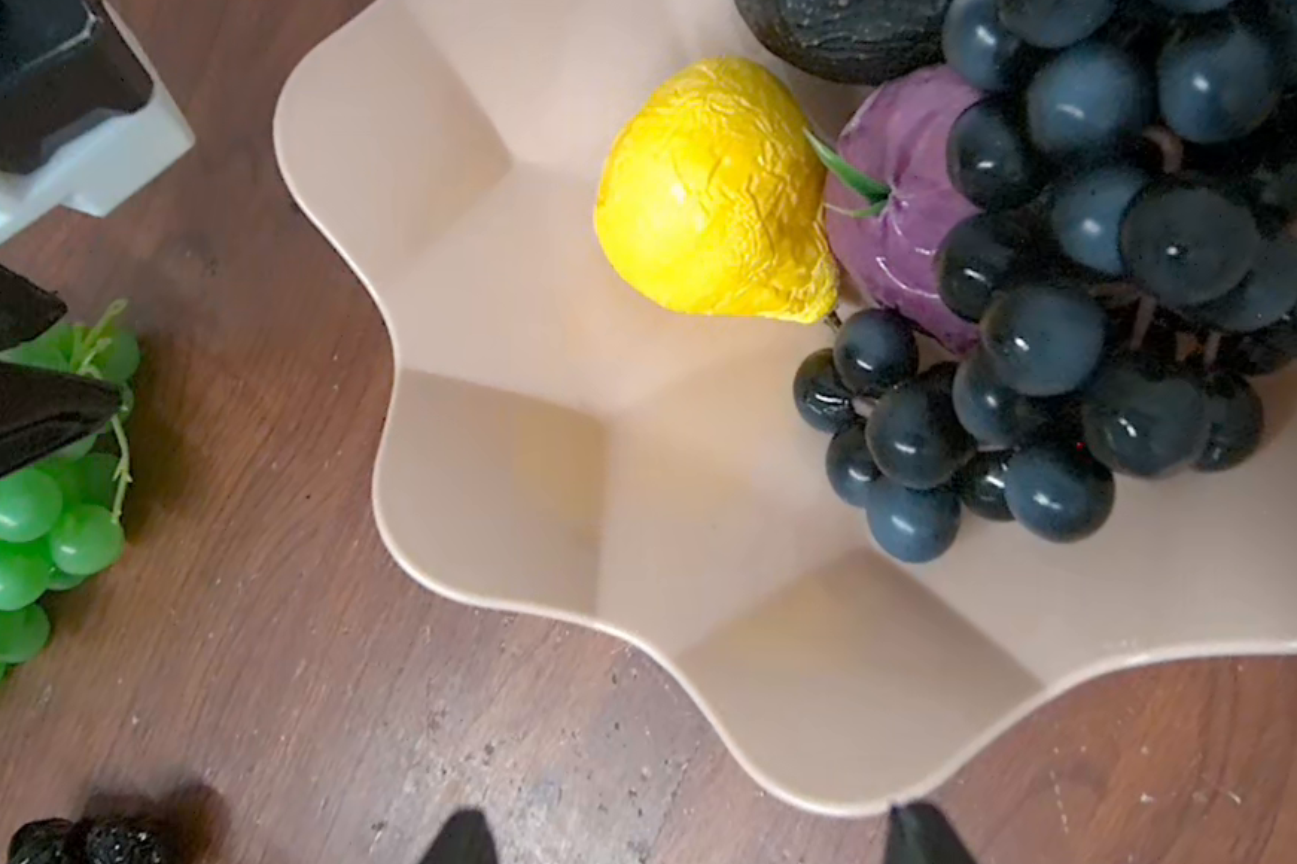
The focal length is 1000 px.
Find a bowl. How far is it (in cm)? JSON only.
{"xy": [557, 413], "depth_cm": 24.1}
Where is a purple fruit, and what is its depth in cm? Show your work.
Position in the image: (880, 227)
Endpoints: (898, 309), (907, 76)
Span in pixels = √((907 − 898)² + (309 − 76)²) = 233 px
Physical span ≈ 4.4 cm
Distance = focal length × physical span / span in pixels = 1000 × 4.4 / 233 = 18.9 cm
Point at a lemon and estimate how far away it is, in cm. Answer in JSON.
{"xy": [714, 197], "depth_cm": 21.3}
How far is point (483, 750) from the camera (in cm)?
27.2
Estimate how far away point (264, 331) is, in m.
0.317
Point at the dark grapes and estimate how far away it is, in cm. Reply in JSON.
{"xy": [1200, 40], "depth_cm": 14.9}
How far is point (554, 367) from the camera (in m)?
0.246
